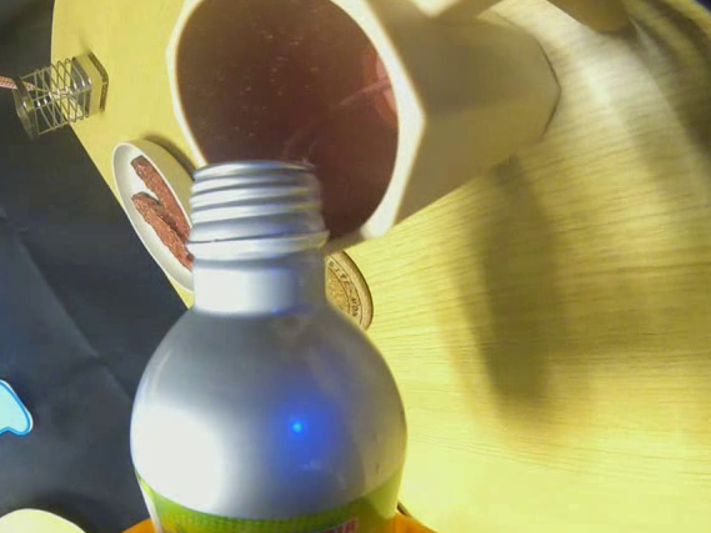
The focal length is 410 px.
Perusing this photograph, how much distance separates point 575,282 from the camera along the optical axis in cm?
17.1

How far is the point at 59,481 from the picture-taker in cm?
42.7

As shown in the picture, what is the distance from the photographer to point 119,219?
0.609 metres

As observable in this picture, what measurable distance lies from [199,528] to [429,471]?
33.7 cm

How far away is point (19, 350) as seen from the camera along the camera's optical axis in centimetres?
46.7

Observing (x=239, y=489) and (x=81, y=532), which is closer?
(x=239, y=489)

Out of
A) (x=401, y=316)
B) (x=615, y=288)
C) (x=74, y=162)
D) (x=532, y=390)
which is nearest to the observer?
(x=615, y=288)

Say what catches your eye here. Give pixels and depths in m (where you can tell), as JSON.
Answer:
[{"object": "bottle", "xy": [270, 436], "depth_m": 0.065}, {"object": "wooden table", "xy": [655, 358]}]

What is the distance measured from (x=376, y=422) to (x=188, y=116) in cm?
11.3

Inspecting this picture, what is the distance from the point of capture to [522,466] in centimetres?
24.5

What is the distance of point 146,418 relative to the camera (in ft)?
0.226

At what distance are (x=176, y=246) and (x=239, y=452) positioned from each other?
41.5cm

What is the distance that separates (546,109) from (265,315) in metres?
0.129

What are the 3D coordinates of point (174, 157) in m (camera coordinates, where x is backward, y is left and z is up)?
(-0.351, 0.162, 0.126)

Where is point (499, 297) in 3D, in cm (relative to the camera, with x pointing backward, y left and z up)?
(-20.6, -7.5, -1.5)

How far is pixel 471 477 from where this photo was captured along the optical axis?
0.294 meters

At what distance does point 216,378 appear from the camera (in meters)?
0.069

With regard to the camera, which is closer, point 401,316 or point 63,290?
point 401,316
